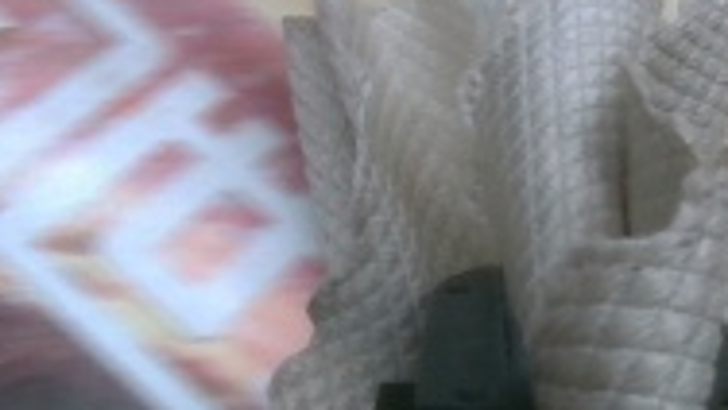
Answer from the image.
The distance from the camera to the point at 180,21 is 14.1 cm.
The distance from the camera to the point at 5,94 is 13.2 cm.
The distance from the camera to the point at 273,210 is 12.0 cm.
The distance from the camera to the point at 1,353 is 11.2 cm.
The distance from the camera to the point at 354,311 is 9.6 cm.
